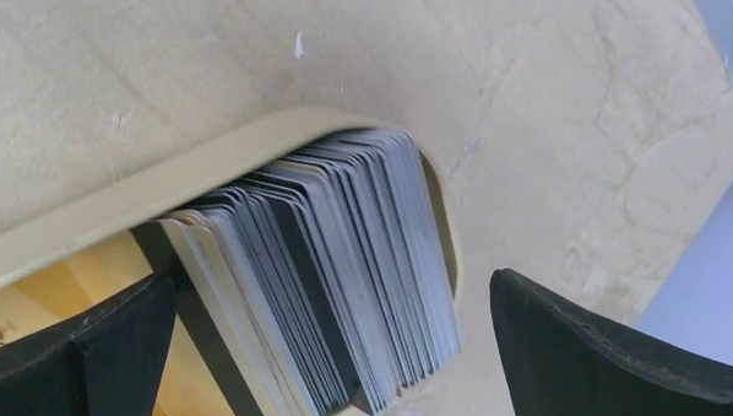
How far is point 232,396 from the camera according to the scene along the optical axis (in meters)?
0.160

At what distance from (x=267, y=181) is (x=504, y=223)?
148mm

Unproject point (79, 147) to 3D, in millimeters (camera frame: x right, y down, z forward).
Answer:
(-88, -18, 159)

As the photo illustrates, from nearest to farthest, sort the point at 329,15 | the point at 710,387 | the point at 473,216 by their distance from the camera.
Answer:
the point at 710,387
the point at 329,15
the point at 473,216

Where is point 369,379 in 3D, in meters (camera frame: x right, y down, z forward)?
(0.001, 0.054, 0.166)

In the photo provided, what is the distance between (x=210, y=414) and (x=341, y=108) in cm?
11.7

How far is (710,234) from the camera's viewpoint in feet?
1.180

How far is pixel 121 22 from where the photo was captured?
15.4 centimetres

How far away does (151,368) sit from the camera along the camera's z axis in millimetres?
125

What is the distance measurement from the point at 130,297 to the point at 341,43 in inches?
4.59

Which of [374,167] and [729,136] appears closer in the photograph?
[374,167]

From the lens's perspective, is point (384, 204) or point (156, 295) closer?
point (156, 295)

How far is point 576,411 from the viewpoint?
0.318 feet

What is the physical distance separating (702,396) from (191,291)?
0.117 meters

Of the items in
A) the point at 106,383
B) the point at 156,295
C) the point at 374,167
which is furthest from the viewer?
the point at 374,167

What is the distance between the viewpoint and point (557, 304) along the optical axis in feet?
0.373

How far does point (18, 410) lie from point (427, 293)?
4.77 inches

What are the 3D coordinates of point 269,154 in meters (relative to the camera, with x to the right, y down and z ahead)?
(-0.028, -0.015, 0.153)

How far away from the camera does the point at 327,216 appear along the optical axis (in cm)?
14.4

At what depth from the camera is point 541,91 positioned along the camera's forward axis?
0.245 m

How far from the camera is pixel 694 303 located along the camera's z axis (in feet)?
1.158

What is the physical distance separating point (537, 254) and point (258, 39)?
0.180m
